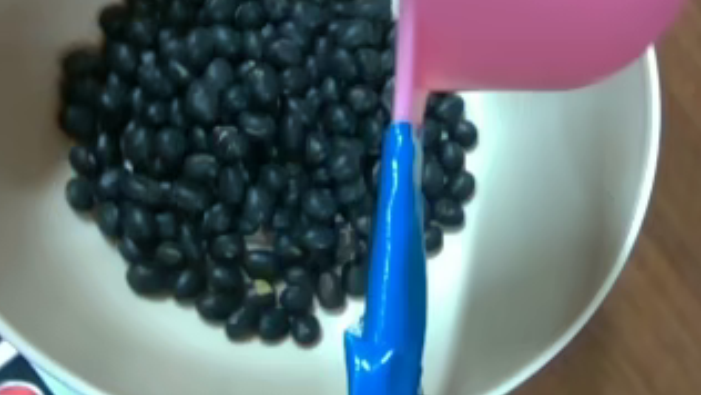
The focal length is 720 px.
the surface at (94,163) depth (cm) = 19.8
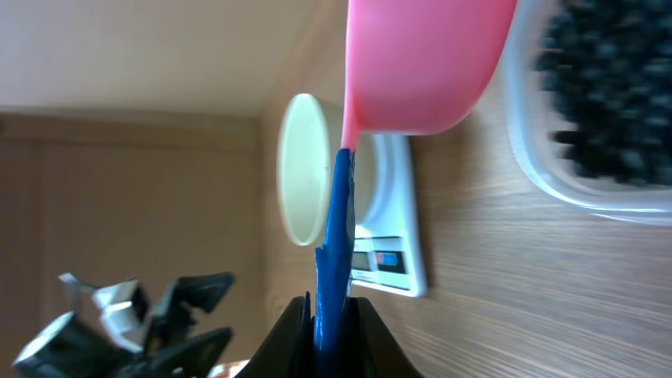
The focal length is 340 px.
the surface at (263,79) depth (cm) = 88.2
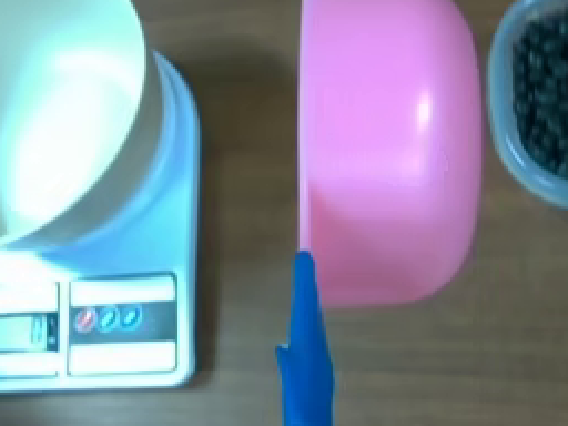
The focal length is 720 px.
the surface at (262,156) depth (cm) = 44.0
